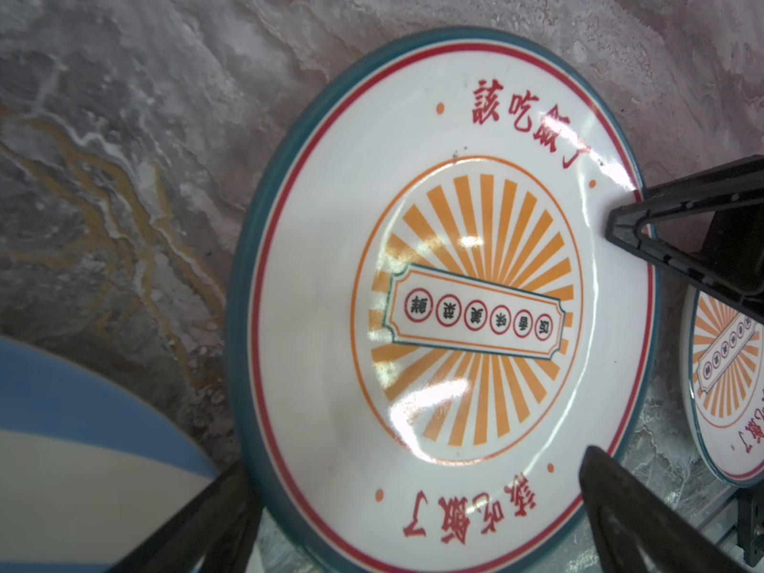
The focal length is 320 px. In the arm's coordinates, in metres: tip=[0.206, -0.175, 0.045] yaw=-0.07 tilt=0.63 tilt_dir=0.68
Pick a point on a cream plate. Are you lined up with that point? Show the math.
Cream plate: at (442, 311)
Going straight down, the gripper lands at: (384, 422)
Gap right in the picture ≈ 0.026 m
Gap up in the picture ≈ 0.037 m
Picture right, in the arm's axes = (cos(yaw), sin(yaw)) = (cos(-0.07), sin(-0.07)) = (0.998, -0.070)
Picture up, in the arm's axes = (-sin(yaw), cos(yaw)) = (0.070, 0.998)
Move = gap right · picture right + gap up · picture up = 0.026 · (0.998, -0.070) + 0.037 · (0.070, 0.998) = (0.029, 0.035) m
Goal = tip + move = (0.206, -0.175) + (0.029, 0.035) = (0.235, -0.140) m
Distance to move = √(0.029² + 0.035²) = 0.045 m
Lined up (within 0.02 m)? 0.045 ≥ 0.02, so no
